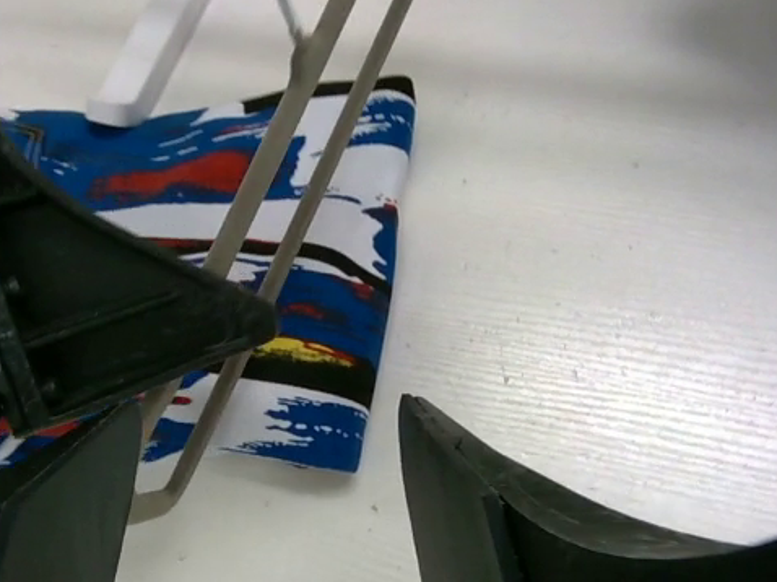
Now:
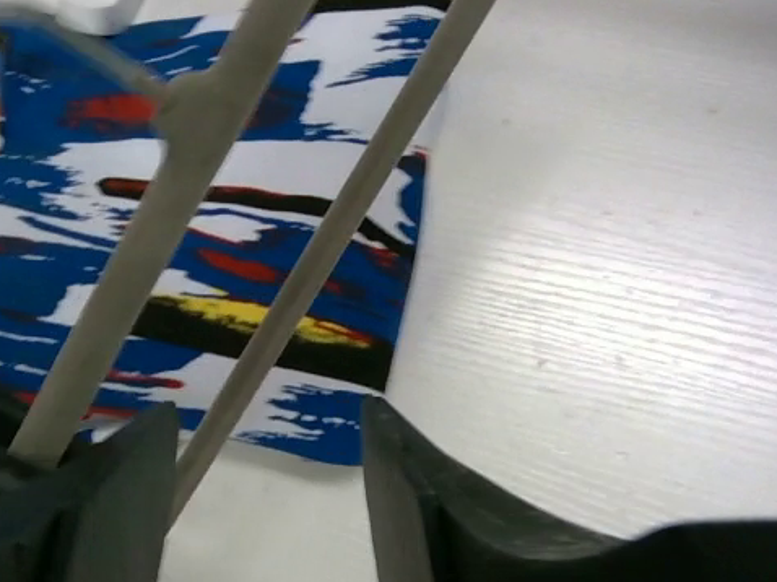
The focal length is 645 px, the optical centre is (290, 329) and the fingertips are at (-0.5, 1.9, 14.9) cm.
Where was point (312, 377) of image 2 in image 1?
[304, 391]
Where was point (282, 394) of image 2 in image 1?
[277, 405]
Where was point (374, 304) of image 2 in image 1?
[356, 329]
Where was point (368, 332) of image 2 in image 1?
[351, 353]
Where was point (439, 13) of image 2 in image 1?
[402, 96]
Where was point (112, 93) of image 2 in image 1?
[130, 171]
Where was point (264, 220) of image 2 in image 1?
[259, 263]
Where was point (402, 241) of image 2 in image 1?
[377, 277]
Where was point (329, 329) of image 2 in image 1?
[316, 349]
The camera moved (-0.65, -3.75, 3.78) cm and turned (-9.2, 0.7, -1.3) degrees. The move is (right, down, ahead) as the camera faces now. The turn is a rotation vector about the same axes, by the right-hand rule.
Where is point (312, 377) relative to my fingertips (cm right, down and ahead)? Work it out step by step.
Same point in image 1: (304, 391)
Lens distortion: small
Corrected for the turn = (304, 391) rotated by (9.2, -0.7, 1.3) degrees = (296, 287)
Disparity in y = 287 - 377 = -90 px
Pixels from centre = 287 - 329 = -42 px
Depth = (focal length * move down - pixels from centre * move ahead) / disparity = (645 * (-3.75) - (-42) * 3.78) / (-90) = (-2418.75 - (-158.76)) / (-90) = -2259.99 / (-90) = 25.1 cm
Right of the camera = (x - centre x) * depth / focal length = (312 - 290) * 25.1 / 645 = 0.9 cm
Down from the camera = (y - centre y) * depth / focal length = (377 - 329) * 25.1 / 645 = 1.9 cm
From the fingertips = (right, down, depth) - fingertips = (0.9, 1.9, 25.1) - (-0.5, 1.9, 14.9) = (1.4, 0.0, 10.2) cm
If I closed now, would that point be between the fingertips? no
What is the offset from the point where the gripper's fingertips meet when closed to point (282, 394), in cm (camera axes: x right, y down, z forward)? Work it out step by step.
Same point in image 1: (277, 405)
Lens distortion: small
Corrected for the turn = (277, 405) rotated by (9.2, -0.7, 1.3) degrees = (269, 301)
Disparity in y = 301 - 394 = -93 px
Pixels from centre = 301 - 329 = -28 px
Depth = (focal length * move down - pixels from centre * move ahead) / disparity = (645 * (-3.75) - (-28) * 3.78) / (-93) = (-2418.75 - (-105.84)) / (-93) = -2312.91 / (-93) = 24.9 cm
Right of the camera = (x - centre x) * depth / focal length = (282 - 290) * 24.9 / 645 = -0.3 cm
Down from the camera = (y - centre y) * depth / focal length = (394 - 329) * 24.9 / 645 = 2.5 cm
From the fingertips = (right, down, depth) - fingertips = (-0.3, 2.5, 24.9) - (-0.5, 1.9, 14.9) = (0.2, 0.6, 10.0) cm
If I closed now, would that point be between the fingertips? no
